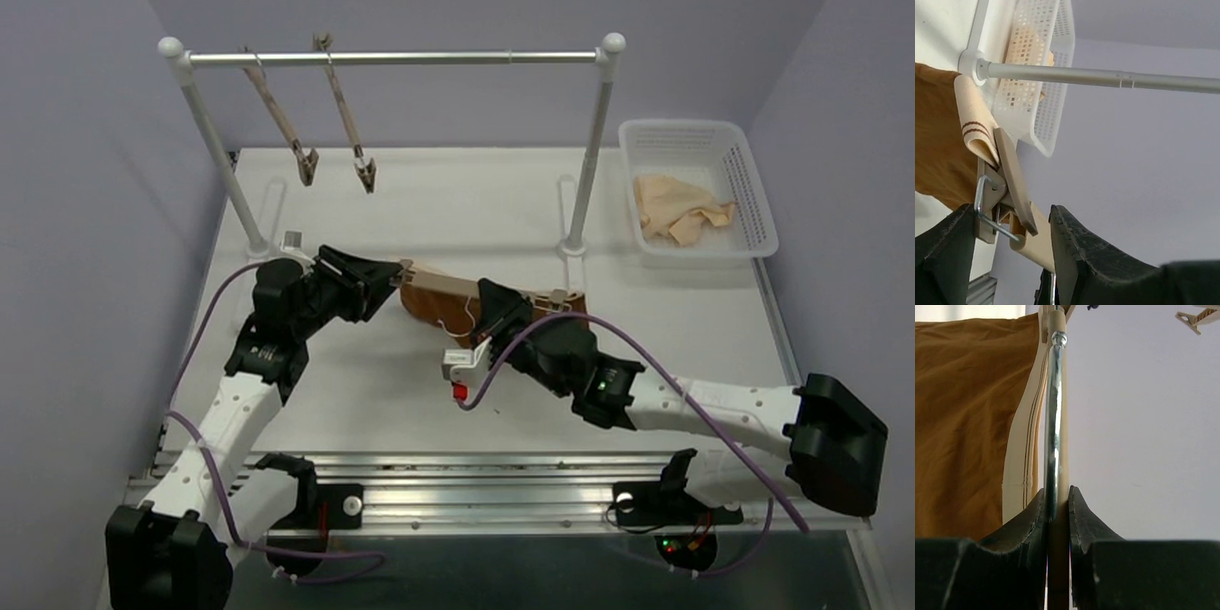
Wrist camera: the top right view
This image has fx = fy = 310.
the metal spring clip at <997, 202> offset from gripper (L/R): 0.7 cm to the left
